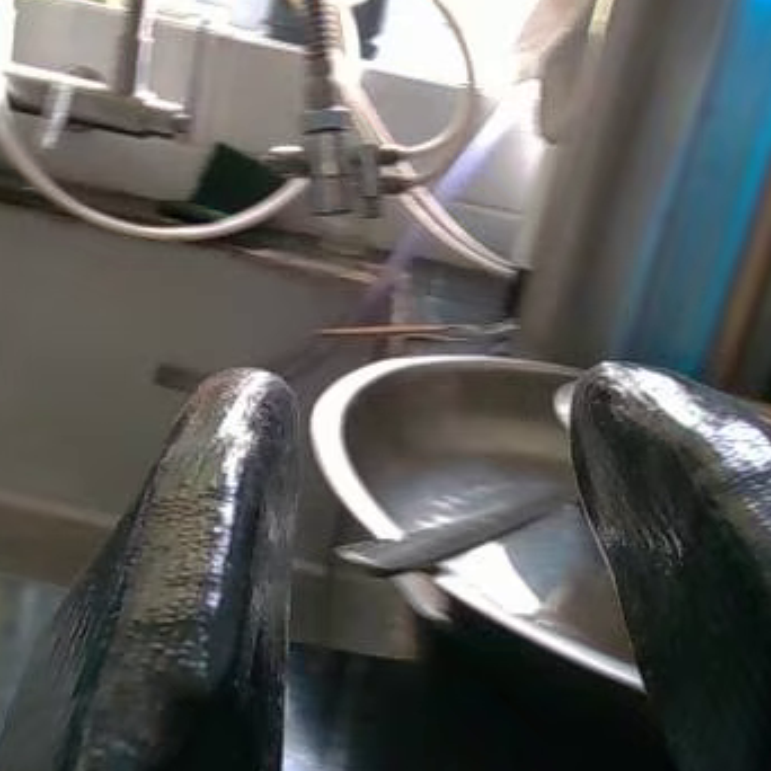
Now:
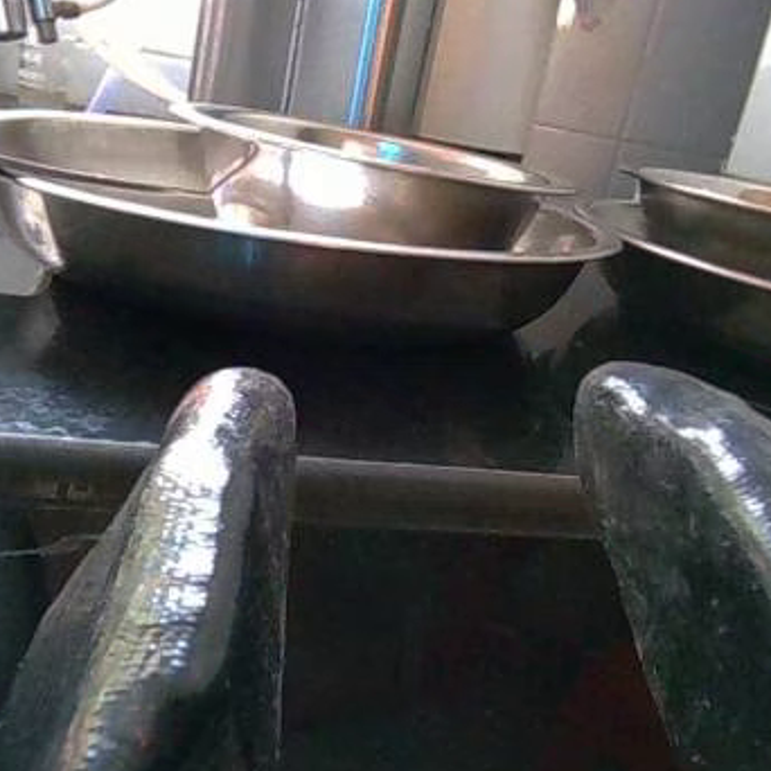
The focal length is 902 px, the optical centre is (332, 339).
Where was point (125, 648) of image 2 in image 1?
on the gripper
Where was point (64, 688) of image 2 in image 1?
on the gripper
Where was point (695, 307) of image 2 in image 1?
out of view
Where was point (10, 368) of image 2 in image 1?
out of view
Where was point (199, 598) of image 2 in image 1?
on the gripper
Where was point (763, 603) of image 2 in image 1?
on the gripper
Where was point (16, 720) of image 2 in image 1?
on the gripper
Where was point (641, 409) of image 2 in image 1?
on the gripper
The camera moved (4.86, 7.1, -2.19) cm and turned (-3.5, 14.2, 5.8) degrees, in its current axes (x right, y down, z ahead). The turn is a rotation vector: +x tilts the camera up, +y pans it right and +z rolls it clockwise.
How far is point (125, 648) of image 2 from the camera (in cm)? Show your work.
Match in image 1: it moves with the camera, so can't triangulate
Depth by eye ≈ 5.9 cm
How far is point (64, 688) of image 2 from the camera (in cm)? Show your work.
Match in image 1: it moves with the camera, so can't triangulate
Depth by eye ≈ 5.8 cm
